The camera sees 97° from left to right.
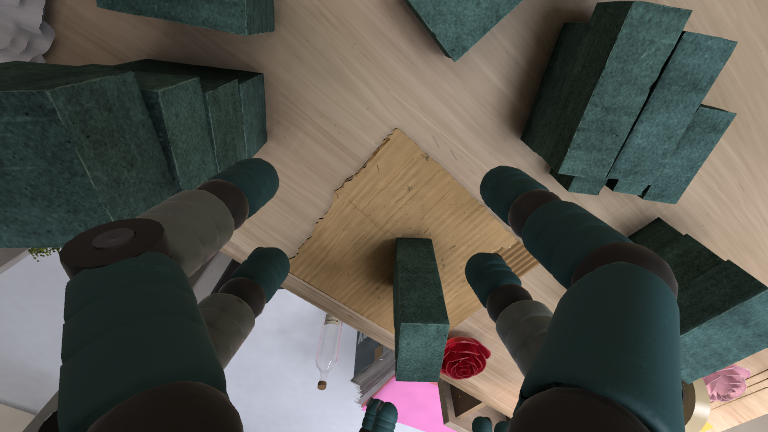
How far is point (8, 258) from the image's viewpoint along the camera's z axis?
2.725 ft

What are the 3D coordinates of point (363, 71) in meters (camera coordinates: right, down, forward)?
(-0.019, -0.133, 0.313)

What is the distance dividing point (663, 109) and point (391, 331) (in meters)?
0.393

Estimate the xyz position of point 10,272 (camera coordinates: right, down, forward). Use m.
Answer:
(-1.548, 0.234, 1.405)

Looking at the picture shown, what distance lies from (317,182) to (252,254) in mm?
247

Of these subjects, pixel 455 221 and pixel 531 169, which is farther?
pixel 455 221

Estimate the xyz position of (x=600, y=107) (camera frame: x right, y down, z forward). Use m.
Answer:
(0.155, -0.078, 0.243)

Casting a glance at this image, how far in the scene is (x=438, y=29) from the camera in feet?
0.838

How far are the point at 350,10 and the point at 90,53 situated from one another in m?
0.238

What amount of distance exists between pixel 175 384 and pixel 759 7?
46.7 centimetres

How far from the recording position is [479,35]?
0.846 feet

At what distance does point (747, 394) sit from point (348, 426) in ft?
6.254

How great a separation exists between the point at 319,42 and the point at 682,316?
1.361 feet

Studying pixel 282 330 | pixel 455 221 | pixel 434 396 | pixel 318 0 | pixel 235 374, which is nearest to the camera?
pixel 318 0

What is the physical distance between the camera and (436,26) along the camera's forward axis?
10.01 inches

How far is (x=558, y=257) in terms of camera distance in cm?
8.1

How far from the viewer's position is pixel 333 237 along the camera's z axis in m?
0.404

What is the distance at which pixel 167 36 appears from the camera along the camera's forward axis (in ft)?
0.979

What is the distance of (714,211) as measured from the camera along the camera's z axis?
38.9 cm

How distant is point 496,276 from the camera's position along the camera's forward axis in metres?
0.122

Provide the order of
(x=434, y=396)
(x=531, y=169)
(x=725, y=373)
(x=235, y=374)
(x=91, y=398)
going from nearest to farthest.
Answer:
1. (x=91, y=398)
2. (x=531, y=169)
3. (x=725, y=373)
4. (x=434, y=396)
5. (x=235, y=374)

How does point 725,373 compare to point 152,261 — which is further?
point 725,373

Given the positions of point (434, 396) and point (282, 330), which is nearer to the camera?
point (434, 396)
